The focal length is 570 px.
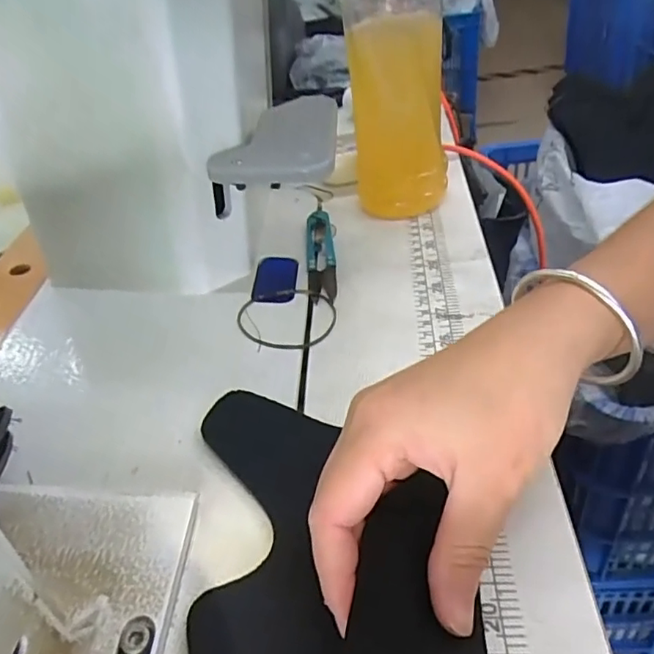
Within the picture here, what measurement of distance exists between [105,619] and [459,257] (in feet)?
0.948

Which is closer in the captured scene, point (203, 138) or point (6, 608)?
point (6, 608)

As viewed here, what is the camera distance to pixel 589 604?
207 mm

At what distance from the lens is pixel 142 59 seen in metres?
0.281

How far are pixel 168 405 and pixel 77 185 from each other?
0.458 feet

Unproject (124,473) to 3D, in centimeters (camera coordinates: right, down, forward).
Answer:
(-9.5, 6.9, 26.7)

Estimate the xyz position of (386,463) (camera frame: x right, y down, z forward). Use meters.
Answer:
(0.020, 0.046, 0.192)

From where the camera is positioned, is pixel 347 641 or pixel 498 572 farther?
pixel 498 572

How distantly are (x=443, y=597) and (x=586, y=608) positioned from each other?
0.057 metres

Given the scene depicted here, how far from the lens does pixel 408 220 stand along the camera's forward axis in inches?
16.82

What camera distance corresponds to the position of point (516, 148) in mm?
914

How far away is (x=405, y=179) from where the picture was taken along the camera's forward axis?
0.429 m

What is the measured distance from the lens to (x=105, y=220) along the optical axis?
0.341 meters

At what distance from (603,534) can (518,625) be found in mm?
461

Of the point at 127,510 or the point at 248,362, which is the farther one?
the point at 248,362

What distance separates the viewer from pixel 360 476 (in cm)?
19.2

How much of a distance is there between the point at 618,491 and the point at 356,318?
366 mm

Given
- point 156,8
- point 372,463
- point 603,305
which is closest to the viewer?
point 372,463

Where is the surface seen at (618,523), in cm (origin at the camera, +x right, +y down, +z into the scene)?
(30.3, 20.5, 59.2)

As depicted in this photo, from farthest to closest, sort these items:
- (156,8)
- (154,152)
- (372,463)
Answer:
(154,152)
(156,8)
(372,463)

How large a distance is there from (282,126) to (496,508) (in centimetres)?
25.3

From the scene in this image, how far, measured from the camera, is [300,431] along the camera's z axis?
0.279 meters

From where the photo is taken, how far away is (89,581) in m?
0.218
